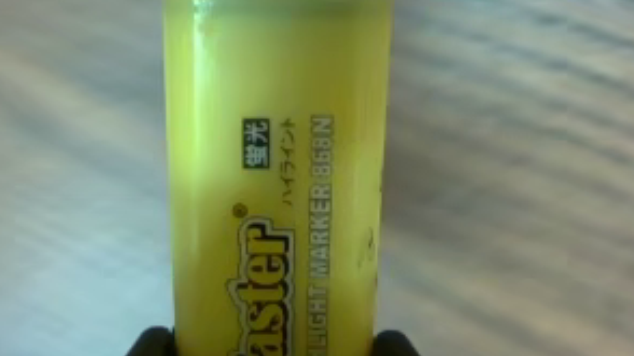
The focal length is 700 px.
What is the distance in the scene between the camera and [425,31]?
144mm

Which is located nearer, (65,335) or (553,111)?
(553,111)

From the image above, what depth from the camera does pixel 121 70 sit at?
15.0 centimetres

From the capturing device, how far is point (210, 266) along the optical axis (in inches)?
3.15

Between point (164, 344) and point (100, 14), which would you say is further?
point (100, 14)

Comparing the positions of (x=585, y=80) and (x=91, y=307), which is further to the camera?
(x=91, y=307)

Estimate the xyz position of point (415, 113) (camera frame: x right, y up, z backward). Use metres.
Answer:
(0.021, 0.014, -0.150)

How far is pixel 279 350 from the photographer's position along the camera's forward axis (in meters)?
0.08

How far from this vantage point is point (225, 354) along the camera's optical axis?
8.3cm

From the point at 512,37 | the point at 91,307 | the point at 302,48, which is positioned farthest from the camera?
the point at 91,307

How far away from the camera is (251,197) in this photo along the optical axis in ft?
0.26

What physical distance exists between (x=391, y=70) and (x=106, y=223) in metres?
0.07

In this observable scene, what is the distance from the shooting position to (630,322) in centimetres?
16.6

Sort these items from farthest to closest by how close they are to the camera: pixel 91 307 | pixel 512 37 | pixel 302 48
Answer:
pixel 91 307 → pixel 512 37 → pixel 302 48

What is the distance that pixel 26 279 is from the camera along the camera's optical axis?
0.17m

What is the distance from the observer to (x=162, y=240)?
6.47 inches

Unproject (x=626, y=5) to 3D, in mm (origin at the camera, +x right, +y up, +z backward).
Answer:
(62, 35, -140)

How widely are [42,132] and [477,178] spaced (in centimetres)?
9.8

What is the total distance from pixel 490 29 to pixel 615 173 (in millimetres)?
42

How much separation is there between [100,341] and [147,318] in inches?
0.58

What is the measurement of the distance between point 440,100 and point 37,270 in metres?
0.10

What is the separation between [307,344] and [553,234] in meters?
0.09

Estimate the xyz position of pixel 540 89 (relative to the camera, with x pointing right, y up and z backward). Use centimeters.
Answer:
(4.6, 1.9, -14.7)
